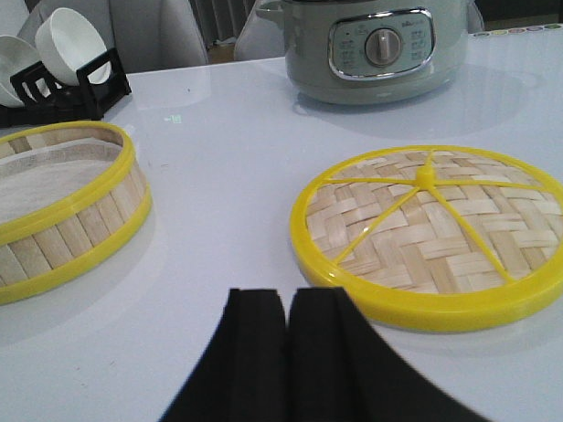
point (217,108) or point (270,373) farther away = point (217,108)
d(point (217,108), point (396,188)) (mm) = 389
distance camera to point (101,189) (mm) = 388
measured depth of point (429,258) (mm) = 306
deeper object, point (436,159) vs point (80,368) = point (436,159)
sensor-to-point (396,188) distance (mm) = 362
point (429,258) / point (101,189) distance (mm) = 271
